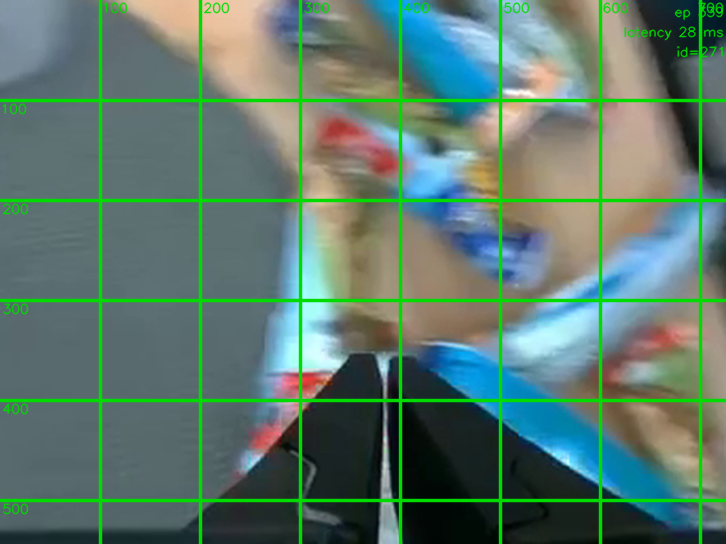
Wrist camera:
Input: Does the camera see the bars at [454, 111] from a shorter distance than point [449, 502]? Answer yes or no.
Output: no
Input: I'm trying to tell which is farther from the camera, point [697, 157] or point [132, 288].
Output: point [697, 157]
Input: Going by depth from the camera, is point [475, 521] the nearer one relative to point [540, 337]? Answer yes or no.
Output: yes
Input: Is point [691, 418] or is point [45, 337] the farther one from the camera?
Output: point [691, 418]
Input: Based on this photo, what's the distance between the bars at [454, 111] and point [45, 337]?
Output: 16.3 centimeters
